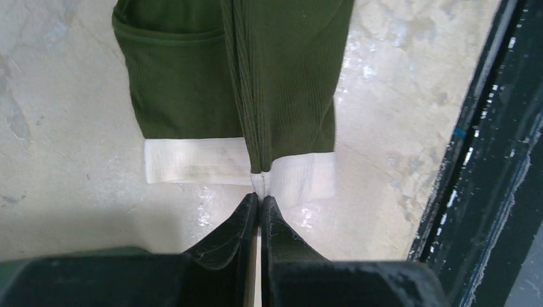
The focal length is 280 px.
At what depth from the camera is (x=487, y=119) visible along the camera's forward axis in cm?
27.1

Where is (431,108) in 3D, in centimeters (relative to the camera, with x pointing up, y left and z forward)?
(4.5, -15.1, 26.4)

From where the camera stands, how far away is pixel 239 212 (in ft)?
0.373

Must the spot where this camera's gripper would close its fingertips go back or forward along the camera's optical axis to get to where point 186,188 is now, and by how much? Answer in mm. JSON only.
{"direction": "forward", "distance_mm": 96}

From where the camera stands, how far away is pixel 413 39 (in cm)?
25.0

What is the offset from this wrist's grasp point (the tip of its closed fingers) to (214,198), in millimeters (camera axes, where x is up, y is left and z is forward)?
(-15, 47, 101)

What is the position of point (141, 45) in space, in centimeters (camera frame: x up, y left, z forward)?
(8.5, 10.3, 21.3)

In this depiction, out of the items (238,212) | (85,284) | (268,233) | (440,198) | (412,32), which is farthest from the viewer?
(440,198)

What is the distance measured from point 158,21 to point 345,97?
0.551 ft

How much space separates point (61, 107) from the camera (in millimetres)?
219

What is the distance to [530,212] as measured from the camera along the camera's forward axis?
0.950 feet

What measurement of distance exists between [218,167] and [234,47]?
0.374ft

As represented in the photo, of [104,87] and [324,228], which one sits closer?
[104,87]

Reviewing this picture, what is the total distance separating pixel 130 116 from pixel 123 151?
0.030 metres

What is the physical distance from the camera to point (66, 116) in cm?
22.1

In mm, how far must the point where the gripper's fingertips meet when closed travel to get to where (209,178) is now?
110

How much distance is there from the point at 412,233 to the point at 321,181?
4.63 inches

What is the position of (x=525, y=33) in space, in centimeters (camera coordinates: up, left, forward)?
(11.5, -23.8, 26.1)

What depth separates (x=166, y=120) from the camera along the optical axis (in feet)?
0.756

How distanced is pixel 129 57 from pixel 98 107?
4.9cm

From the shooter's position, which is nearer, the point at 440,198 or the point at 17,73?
the point at 17,73

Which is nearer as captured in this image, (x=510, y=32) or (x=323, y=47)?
(x=323, y=47)

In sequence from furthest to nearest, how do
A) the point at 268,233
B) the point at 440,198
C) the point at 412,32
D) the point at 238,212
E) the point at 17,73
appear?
the point at 440,198
the point at 412,32
the point at 17,73
the point at 238,212
the point at 268,233

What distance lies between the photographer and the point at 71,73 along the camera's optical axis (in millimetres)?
216

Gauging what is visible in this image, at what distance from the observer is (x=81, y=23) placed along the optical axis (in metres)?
0.211

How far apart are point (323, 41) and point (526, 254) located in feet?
1.048

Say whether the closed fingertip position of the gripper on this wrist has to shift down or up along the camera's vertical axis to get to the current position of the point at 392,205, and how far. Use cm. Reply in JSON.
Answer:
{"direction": "down", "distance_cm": 2.7}
